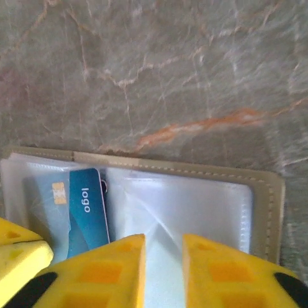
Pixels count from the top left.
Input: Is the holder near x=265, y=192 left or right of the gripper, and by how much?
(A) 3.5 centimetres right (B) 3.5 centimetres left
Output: A
